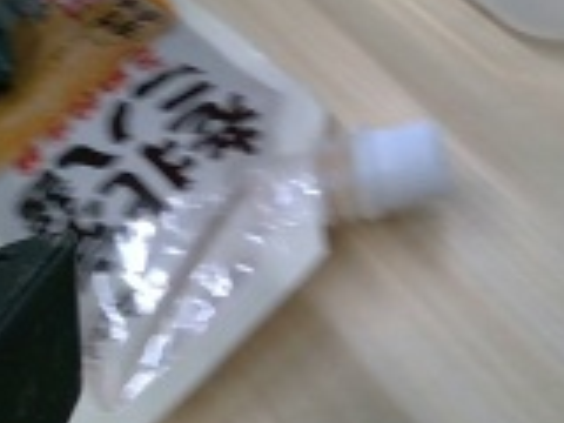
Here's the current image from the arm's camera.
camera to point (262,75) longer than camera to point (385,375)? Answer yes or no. yes
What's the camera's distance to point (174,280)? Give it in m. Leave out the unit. 0.17
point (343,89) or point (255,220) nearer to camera point (255,220)
